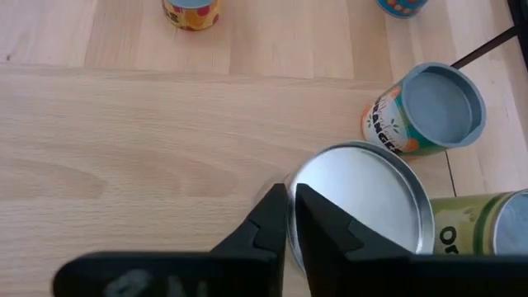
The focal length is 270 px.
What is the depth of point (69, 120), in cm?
19.6
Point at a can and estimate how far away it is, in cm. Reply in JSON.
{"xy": [424, 119], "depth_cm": 18.5}
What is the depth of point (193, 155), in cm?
20.3
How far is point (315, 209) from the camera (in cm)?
7.6
